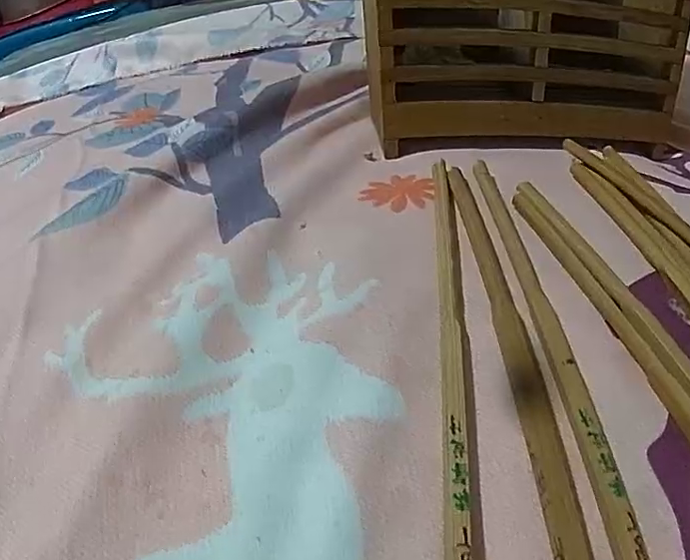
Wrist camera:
[INFO] farther of point (622, 89) and point (90, 263): point (622, 89)
[INFO] point (622, 89) to point (90, 263) dist (centimetres): 24.3
[INFO] point (379, 46) or point (73, 323) farther away: point (379, 46)
[INFO] measured depth of point (138, 198) (centimetres): 24.5
[INFO] depth reading for point (378, 395) (centimetres): 15.7
[INFO] camera-to-point (162, 262) distance (centimetres): 21.0
[INFO] 3D dist point (73, 323) to point (379, 46) (centimetres): 15.9
